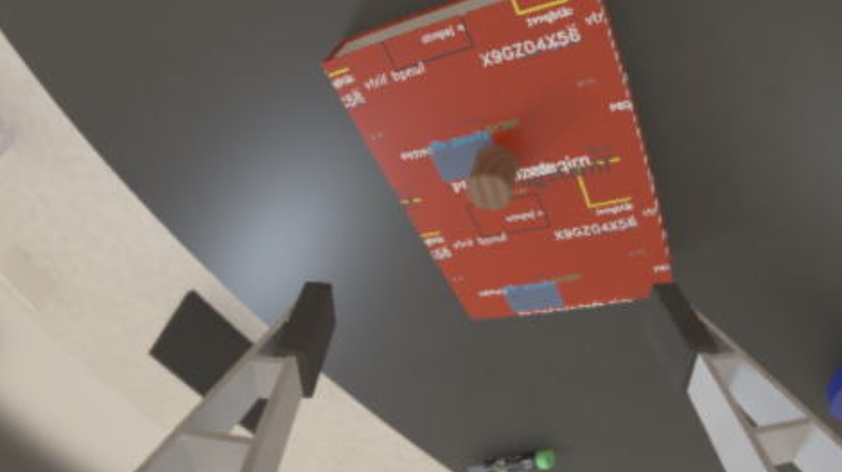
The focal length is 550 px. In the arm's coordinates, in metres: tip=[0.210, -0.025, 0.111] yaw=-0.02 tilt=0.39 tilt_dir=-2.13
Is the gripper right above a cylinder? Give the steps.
Cylinder: pixel (492, 178)
Where the gripper would land: (540, 71)
Error right in the image ≈ -0.014 m
Error up in the image ≈ -0.041 m
Image right, in the arm's axes = (cos(yaw), sin(yaw)) = (cos(-0.02), sin(-0.02)) = (1.000, -0.020)
Image up, in the arm's axes = (-sin(yaw), cos(yaw)) = (0.020, 1.000)
Move = error right · image right + error up · image up = -0.014 · (1.000, -0.020) + (-0.041) · (0.020, 1.000) = (-0.015, -0.041) m
Goal = tip + move = (0.210, -0.025) + (-0.015, -0.041) = (0.195, -0.066) m
Length of the move = √((-0.015)² + (-0.041)²) = 0.044 m
Lined up (within 0.02 m)? 0.044 ≥ 0.02, so no
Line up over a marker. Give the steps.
Marker: pixel (514, 463)
Where the gripper would land: (540, 71)
Error right in the image ≈ 0.024 m, ignoring height (the point only appears left of the landing spot because of the viewpoint)
Error up in the image ≈ -0.421 m
Image right, in the arm's axes = (cos(yaw), sin(yaw)) = (cos(-0.02), sin(-0.02)) = (1.000, -0.020)
Image up, in the arm's axes = (-sin(yaw), cos(yaw)) = (0.020, 1.000)
Move = error right · image right + error up · image up = 0.024 · (1.000, -0.020) + (-0.421) · (0.020, 1.000) = (0.016, -0.421) m
Goal = tip + move = (0.210, -0.025) + (0.016, -0.421) = (0.226, -0.446) m
Length of the move = √(0.016² + (-0.421)²) = 0.421 m
Lined up already (within 0.02 m)? 0.421 ≥ 0.02, so no
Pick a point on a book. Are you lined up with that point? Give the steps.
Book: pixel (526, 106)
Where the gripper would land: (540, 71)
Error right in the image ≈ -0.004 m
Error up in the image ≈ -0.018 m
Image right, in the arm's axes = (cos(yaw), sin(yaw)) = (cos(-0.02), sin(-0.02)) = (1.000, -0.020)
Image up, in the arm's axes = (-sin(yaw), cos(yaw)) = (0.020, 1.000)
Move = error right · image right + error up · image up = -0.004 · (1.000, -0.020) + (-0.018) · (0.020, 1.000) = (-0.004, -0.018) m
Goal = tip + move = (0.210, -0.025) + (-0.004, -0.018) = (0.206, -0.043) m
Length of the move = √((-0.004)² + (-0.018)²) = 0.018 m
Lined up (within 0.02 m)? 0.018 < 0.02, so yes
